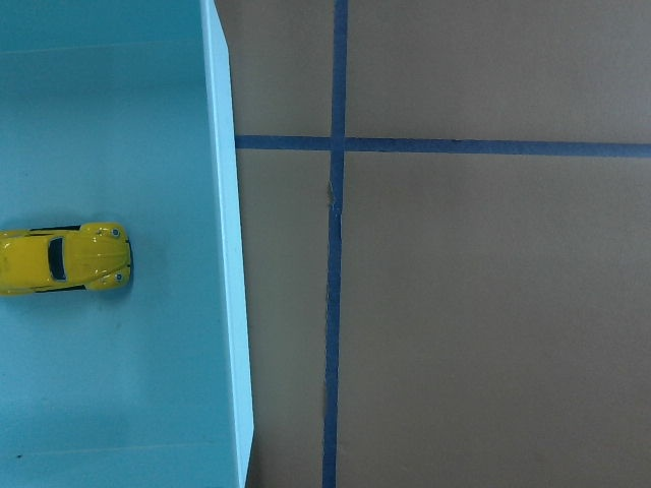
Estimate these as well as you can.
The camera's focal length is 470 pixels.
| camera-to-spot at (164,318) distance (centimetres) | 36 |
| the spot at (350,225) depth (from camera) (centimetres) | 36 |
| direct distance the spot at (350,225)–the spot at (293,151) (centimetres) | 7 |
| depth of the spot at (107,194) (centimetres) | 35 |
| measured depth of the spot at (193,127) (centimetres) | 35 |
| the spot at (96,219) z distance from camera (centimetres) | 35 |
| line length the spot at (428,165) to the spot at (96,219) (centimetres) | 25 |
